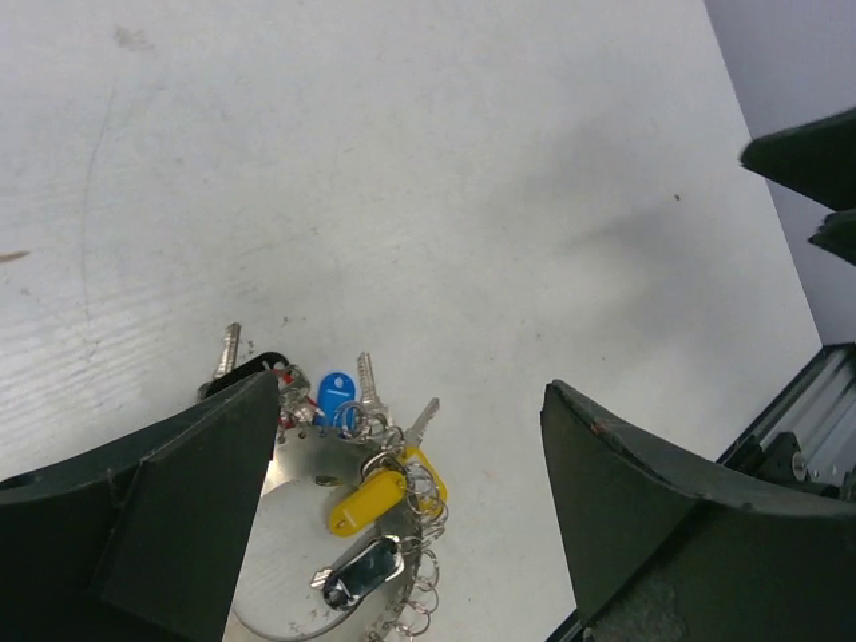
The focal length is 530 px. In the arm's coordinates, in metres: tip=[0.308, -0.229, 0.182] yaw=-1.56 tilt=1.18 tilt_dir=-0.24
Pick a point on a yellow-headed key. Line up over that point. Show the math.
Yellow-headed key: at (381, 491)
Where the gripper would land: (265, 413)
Gap right in the picture ≈ 0.065 m
Gap up in the picture ≈ -0.041 m
Picture right, in the arm's axes = (cos(yaw), sin(yaw)) = (cos(-1.56), sin(-1.56)) = (0.011, -1.000)
Picture up, in the arm's axes = (-sin(yaw), cos(yaw)) = (1.000, 0.011)
Move = gap right × picture right + gap up × picture up = 0.065 × (0.011, -1.000) + (-0.041) × (1.000, 0.011) = (-0.040, -0.065) m
New position = tip + move = (0.308, -0.229) + (-0.040, -0.065) = (0.268, -0.294) m
Length of the move = √((-0.040)² + (-0.065)²) = 0.076 m
Lined up before the move (within 0.02 m)? 0.076 ≥ 0.02, so no
